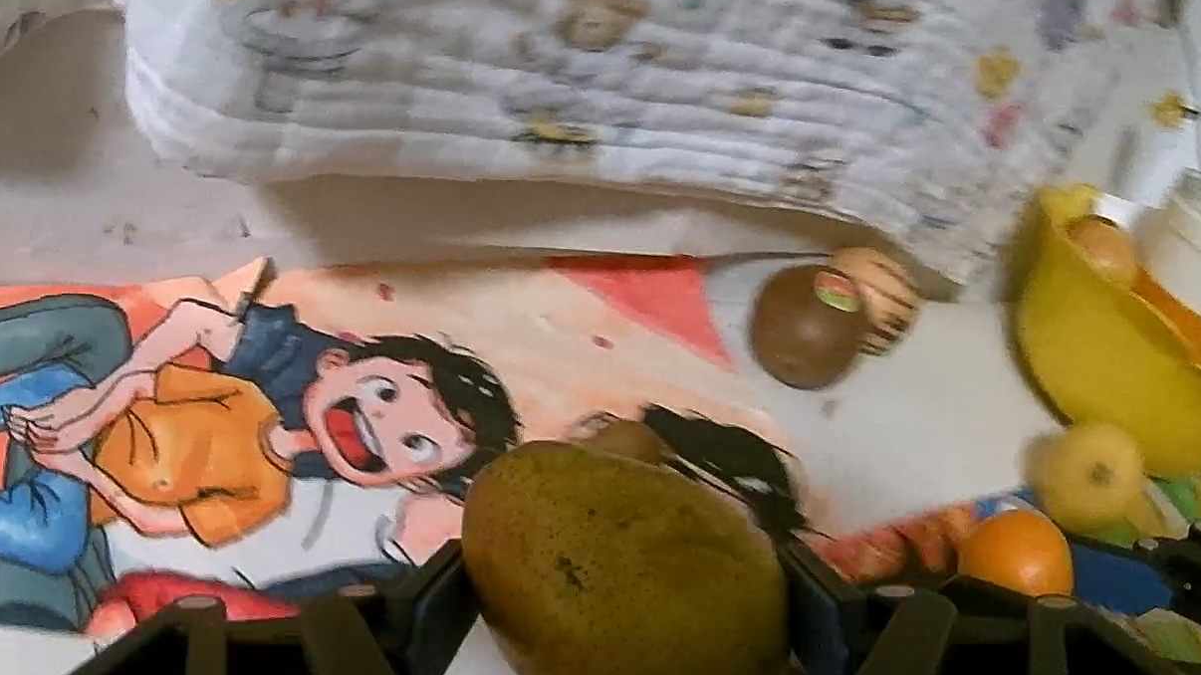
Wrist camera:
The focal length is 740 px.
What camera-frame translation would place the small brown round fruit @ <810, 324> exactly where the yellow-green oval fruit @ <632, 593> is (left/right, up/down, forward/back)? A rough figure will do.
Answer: Left: 3 in, down: 2 in and back: 8 in
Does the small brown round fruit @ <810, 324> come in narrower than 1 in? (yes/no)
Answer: No
